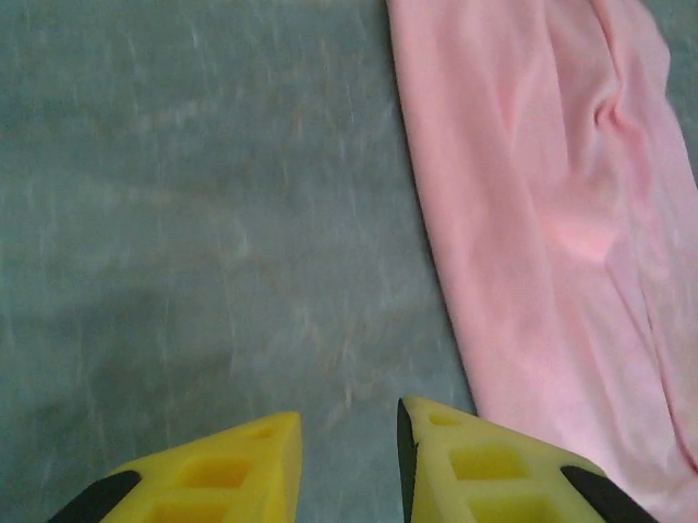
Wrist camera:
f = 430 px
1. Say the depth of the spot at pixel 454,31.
It's roughly 0.208 m from the lens.
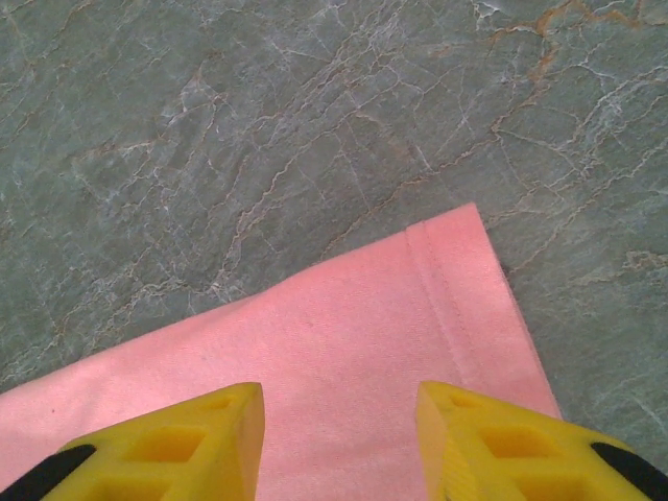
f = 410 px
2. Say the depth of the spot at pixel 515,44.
It's roughly 0.139 m from the lens.
